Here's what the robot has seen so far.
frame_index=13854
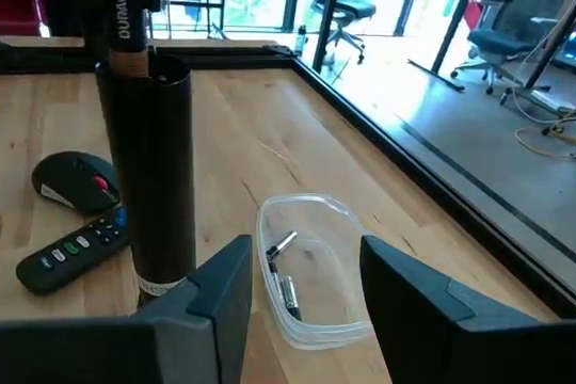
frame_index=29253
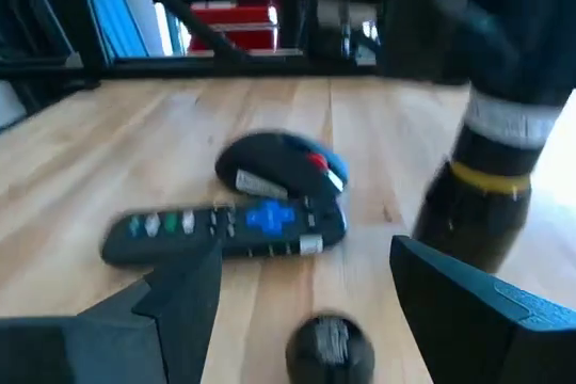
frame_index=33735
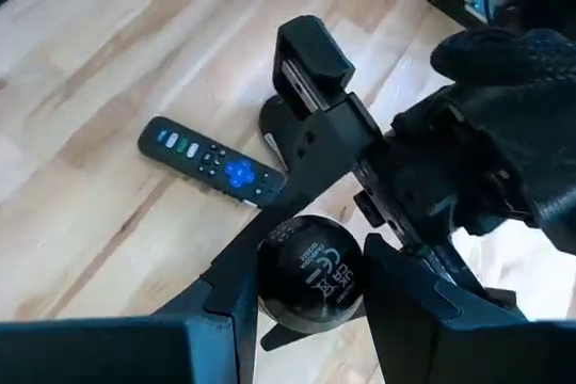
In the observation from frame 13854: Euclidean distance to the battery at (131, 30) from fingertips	9.7 centimeters
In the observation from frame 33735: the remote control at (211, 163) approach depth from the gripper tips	19.9 centimeters
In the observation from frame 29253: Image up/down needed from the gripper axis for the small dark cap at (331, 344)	down
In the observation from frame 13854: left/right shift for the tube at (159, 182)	6.4 centimeters to the left
